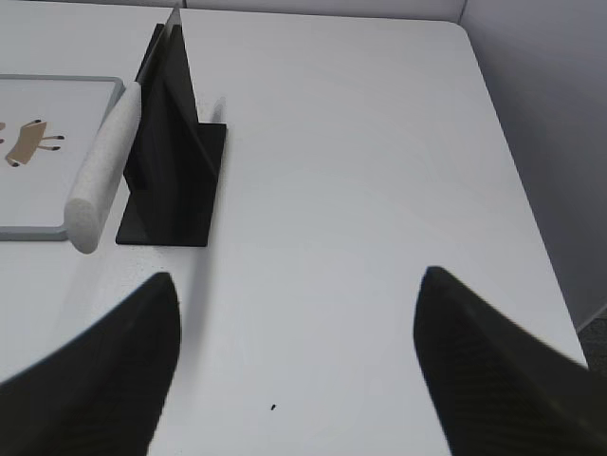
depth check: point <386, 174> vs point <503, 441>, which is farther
point <386, 174>
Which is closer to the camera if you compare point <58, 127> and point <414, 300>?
point <414, 300>
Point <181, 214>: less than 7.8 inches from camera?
no
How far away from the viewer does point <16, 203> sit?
16.6 inches
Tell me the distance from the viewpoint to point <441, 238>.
16.5 inches
